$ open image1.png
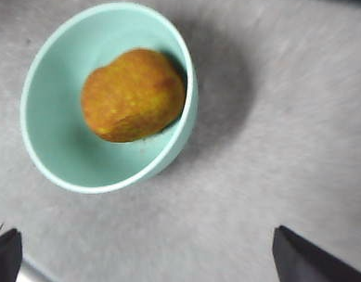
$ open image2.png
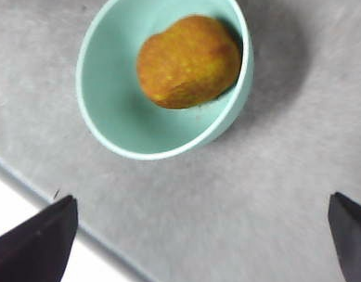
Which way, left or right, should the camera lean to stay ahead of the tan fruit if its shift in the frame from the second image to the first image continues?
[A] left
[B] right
A
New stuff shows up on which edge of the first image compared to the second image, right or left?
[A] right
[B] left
A
